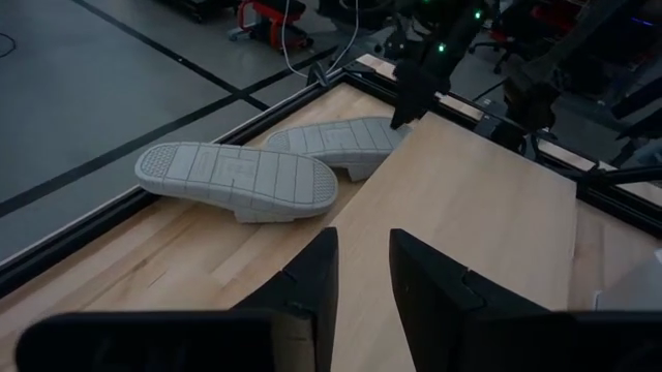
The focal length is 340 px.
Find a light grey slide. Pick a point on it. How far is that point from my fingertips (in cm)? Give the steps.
Where the fingertips would meet: at (364, 247), depth: about 11.0 cm
Light grey slide: at (272, 185), depth: about 42.5 cm
Ahead = object depth - fingertip depth = 42.5 - 11.0 = 31.5 cm
Right of the fingertips: about -8.7 cm
Down from the fingertips: about -2.4 cm
Distance = sqrt(ahead^2 + right^2 + down^2) = sqrt(31.5^2 + (-8.7)^2 + (-2.4)^2) = 32.8 cm
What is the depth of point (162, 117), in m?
1.994
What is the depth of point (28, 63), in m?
2.095
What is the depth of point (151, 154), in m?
0.413
